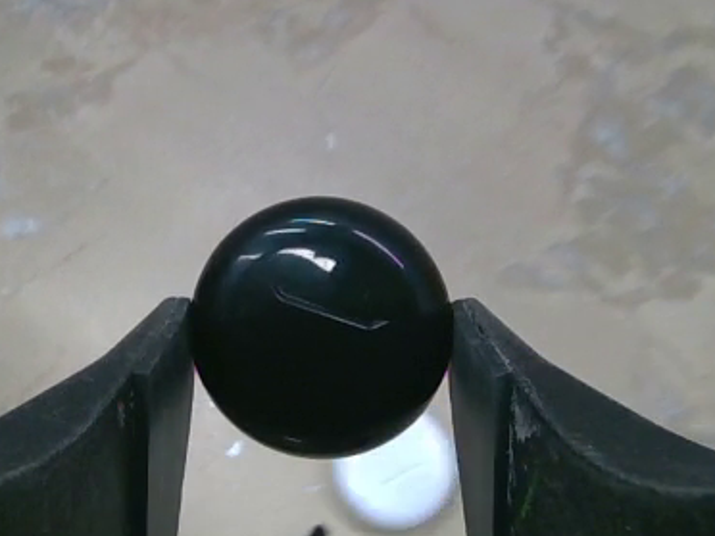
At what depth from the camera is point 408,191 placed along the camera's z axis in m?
0.37

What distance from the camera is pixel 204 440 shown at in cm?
32.8

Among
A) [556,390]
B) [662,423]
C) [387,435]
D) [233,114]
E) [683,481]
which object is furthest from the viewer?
[233,114]

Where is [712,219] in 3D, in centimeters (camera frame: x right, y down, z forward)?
(16.9, -2.3, 36.3)

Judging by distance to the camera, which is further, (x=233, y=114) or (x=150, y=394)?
(x=233, y=114)

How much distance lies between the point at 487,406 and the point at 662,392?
25.0 cm

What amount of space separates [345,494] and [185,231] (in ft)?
0.48

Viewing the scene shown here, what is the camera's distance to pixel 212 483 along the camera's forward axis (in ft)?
1.05

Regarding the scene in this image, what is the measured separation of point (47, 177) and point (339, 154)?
14.9 centimetres

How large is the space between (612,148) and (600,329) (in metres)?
0.10

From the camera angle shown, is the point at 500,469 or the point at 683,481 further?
the point at 500,469

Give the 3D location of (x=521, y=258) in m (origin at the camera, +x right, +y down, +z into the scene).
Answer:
(0.077, -0.005, 0.357)

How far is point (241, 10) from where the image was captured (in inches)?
16.27

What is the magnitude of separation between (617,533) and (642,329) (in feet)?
0.98

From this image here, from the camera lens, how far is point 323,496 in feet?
1.05

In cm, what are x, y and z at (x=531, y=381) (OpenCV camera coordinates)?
(2.3, 1.5, 10.2)

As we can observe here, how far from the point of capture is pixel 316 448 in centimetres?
13.9

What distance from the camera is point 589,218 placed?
0.36m

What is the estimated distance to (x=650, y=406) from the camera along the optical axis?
332 mm

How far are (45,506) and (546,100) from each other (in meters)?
0.36

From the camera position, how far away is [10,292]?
13.92 inches

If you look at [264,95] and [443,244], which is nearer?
[443,244]

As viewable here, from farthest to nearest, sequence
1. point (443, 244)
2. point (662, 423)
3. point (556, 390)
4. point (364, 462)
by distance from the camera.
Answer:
point (443, 244)
point (662, 423)
point (364, 462)
point (556, 390)
